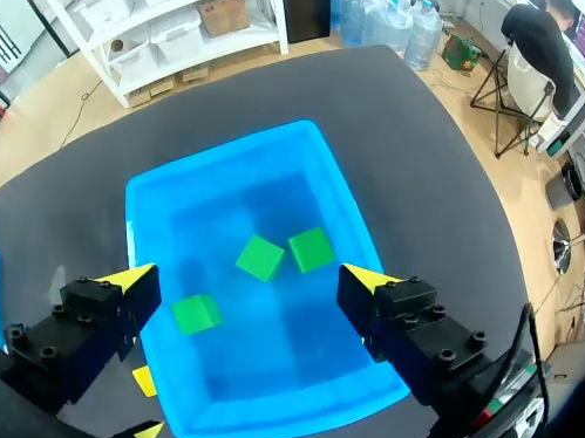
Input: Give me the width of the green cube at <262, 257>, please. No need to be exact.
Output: 0.03 m
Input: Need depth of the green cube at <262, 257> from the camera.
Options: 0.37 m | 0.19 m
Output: 0.19 m
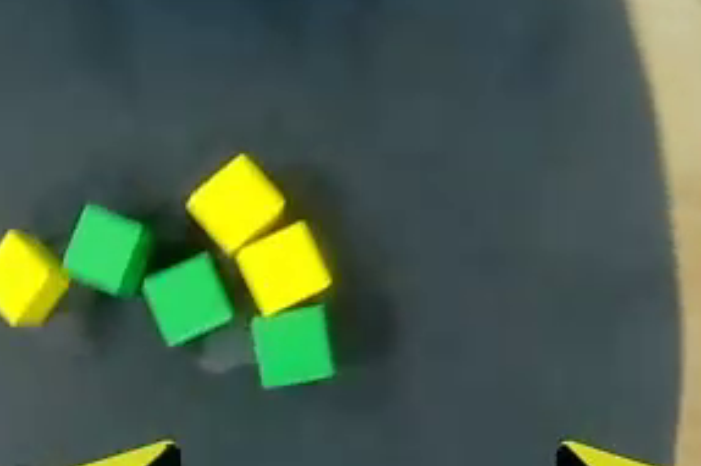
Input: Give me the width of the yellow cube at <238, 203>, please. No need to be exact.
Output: 0.03 m
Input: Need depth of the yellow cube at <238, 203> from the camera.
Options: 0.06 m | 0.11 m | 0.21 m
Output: 0.21 m
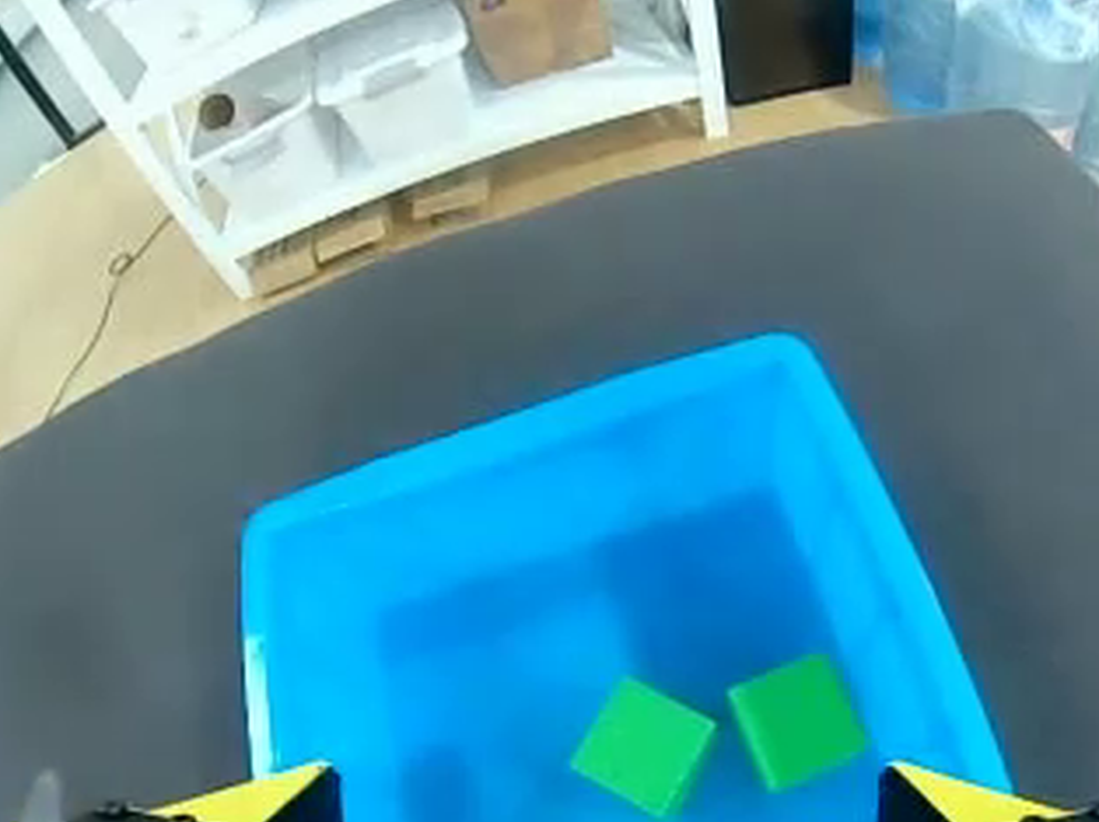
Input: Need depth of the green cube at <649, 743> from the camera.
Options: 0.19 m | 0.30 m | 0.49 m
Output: 0.19 m
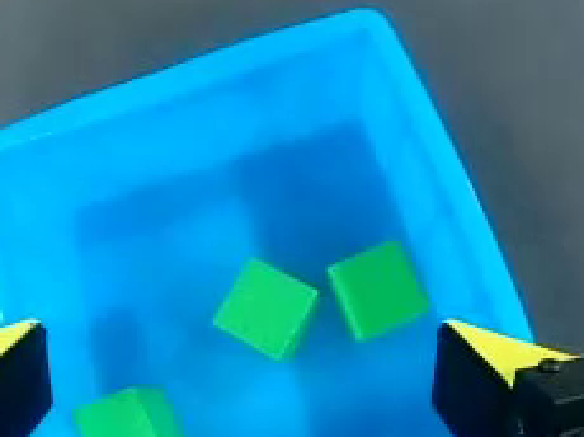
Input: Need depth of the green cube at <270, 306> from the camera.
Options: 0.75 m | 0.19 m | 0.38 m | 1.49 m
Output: 0.19 m
